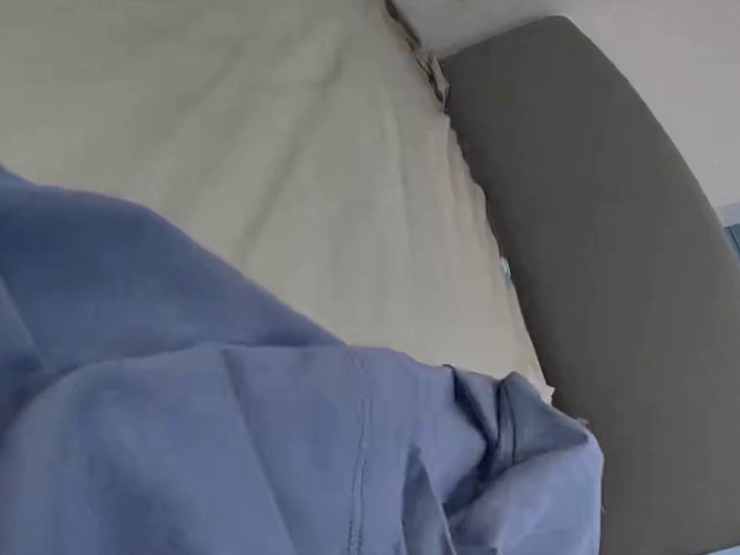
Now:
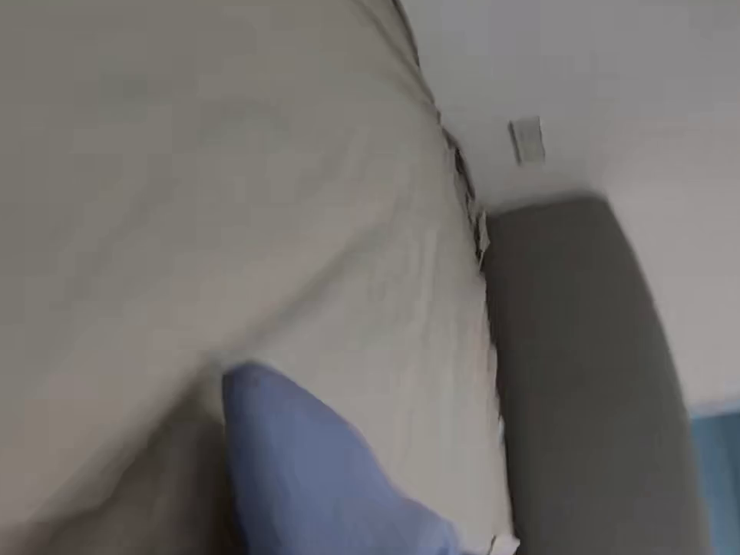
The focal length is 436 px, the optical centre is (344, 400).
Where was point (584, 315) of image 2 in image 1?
[573, 136]
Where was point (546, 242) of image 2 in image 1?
[513, 72]
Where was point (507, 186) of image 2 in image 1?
[454, 23]
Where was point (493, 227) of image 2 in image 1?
[449, 69]
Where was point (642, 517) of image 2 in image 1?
[692, 347]
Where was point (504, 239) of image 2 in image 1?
[465, 78]
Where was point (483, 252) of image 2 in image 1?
[444, 95]
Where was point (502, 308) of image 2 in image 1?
[479, 148]
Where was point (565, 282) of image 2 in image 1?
[543, 107]
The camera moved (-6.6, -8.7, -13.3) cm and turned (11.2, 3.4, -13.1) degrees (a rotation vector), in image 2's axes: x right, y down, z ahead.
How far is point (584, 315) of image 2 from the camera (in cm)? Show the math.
In image 1: (573, 136)
Lens distortion: too large to triangulate
Depth by eye ≈ 110.0 cm
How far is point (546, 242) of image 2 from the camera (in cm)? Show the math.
In image 1: (513, 72)
Lens distortion: too large to triangulate
Depth by eye ≈ 127.2 cm
